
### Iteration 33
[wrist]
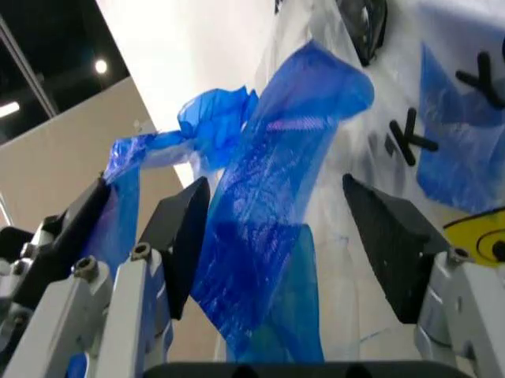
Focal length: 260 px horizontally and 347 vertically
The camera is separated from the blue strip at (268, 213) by 0.12 metres.
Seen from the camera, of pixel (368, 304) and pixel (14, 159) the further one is pixel (14, 159).
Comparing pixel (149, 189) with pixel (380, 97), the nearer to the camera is pixel (380, 97).
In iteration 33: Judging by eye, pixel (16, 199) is 1.91 metres from the camera.

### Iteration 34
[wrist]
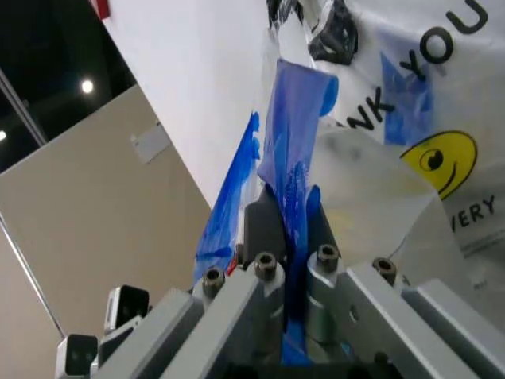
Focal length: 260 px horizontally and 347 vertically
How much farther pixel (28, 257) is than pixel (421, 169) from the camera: 1.60 metres.
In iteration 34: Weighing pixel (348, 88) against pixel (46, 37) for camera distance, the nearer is pixel (348, 88).
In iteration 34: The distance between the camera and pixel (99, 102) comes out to 4.35 metres.
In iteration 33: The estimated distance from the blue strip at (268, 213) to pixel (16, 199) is 2.50 metres.
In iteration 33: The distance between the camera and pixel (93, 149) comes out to 2.12 metres.
